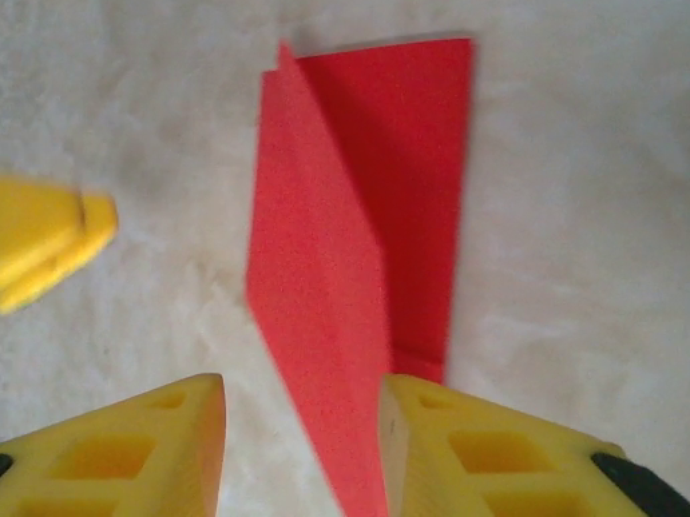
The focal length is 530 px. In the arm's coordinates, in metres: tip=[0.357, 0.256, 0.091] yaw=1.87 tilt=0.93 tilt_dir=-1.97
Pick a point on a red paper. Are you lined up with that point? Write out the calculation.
Red paper: pixel (363, 142)
Spot straight below the gripper: (503, 341)
Error right in the image ≈ -0.046 m
Error up in the image ≈ 0.063 m
Image right, in the arm's axes = (cos(yaw), sin(yaw)) = (cos(1.87), sin(1.87)) = (-0.295, 0.956)
Image up, in the arm's axes = (-sin(yaw), cos(yaw)) = (-0.956, -0.295)
Move = error right * image right + error up * image up = -0.046 * (-0.295, 0.956) + 0.063 * (-0.956, -0.295) = (-0.047, -0.063) m
Goal = tip + move = (0.357, 0.256) + (-0.047, -0.063) = (0.310, 0.193) m
Distance to move = sqrt((-0.047)^2 + (-0.063)^2) = 0.079 m
Lined up (within 0.02 m)? 0.079 >= 0.02, so no
